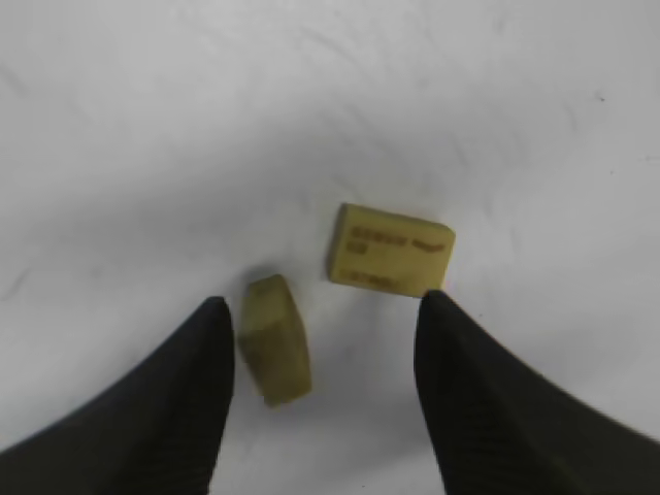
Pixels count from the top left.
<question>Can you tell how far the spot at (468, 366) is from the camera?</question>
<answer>The spot at (468, 366) sits about 87 millimeters away.</answer>
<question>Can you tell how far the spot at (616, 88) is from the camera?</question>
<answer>The spot at (616, 88) sits about 139 millimeters away.</answer>
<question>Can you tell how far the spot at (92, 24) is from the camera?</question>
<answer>The spot at (92, 24) sits about 123 millimeters away.</answer>
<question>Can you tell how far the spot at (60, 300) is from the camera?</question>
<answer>The spot at (60, 300) sits about 140 millimeters away.</answer>
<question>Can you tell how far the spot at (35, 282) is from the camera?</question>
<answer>The spot at (35, 282) sits about 138 millimeters away.</answer>
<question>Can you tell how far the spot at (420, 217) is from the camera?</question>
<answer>The spot at (420, 217) sits about 143 millimeters away.</answer>
